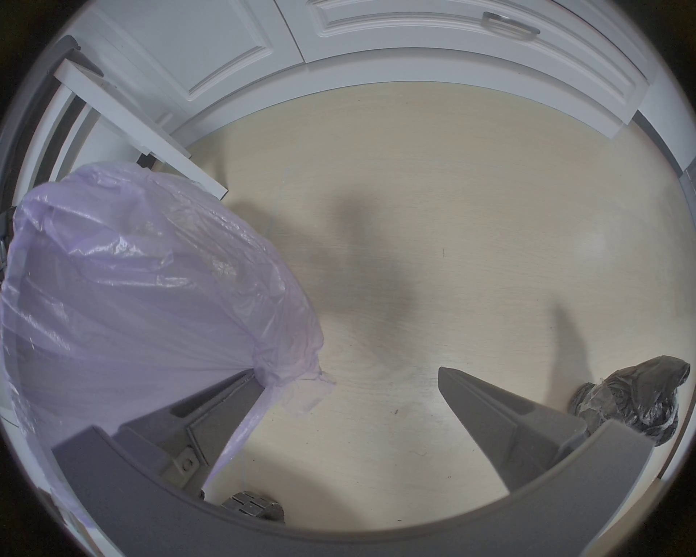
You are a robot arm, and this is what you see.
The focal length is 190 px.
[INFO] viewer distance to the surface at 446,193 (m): 0.211
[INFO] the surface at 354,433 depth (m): 0.180
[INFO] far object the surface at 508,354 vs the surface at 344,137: surface at 344,137
